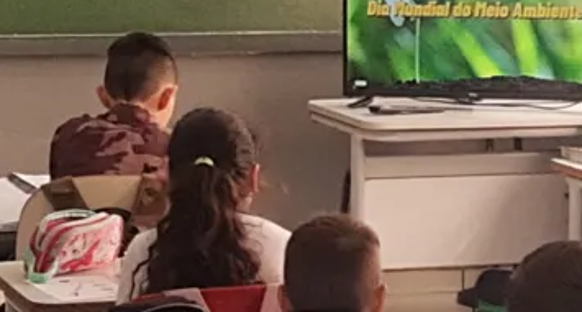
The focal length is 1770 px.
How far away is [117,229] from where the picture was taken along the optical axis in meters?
3.51

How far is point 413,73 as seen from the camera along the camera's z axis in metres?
5.27

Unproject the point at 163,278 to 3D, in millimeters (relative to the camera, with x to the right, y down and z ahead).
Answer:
(-222, 213, 3111)

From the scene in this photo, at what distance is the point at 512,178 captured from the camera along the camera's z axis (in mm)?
5262

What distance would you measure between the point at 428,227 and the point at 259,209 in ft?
3.58

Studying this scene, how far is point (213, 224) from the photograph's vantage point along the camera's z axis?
3.16m

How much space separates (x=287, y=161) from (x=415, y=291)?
633 mm

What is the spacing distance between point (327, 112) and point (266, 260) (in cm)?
206

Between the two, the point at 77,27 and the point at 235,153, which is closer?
the point at 235,153

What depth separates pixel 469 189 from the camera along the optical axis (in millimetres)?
5231

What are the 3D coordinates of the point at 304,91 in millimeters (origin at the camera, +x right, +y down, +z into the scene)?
(45, -224, 6142)

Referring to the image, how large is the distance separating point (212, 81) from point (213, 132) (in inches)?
114

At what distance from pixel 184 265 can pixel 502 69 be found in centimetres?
233

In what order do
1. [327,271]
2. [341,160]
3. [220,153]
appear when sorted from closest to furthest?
[327,271] < [220,153] < [341,160]

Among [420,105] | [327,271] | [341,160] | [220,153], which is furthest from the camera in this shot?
[341,160]

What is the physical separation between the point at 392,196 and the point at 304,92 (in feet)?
3.53

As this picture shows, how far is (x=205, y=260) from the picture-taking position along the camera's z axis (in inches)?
124

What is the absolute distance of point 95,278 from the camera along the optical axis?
3.44 metres

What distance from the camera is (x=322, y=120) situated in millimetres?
5364

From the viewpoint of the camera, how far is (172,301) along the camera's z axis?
9.46 ft

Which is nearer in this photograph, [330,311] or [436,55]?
[330,311]

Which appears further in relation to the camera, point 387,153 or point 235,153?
point 387,153

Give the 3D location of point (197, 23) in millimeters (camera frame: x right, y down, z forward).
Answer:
(-314, -445, 6008)
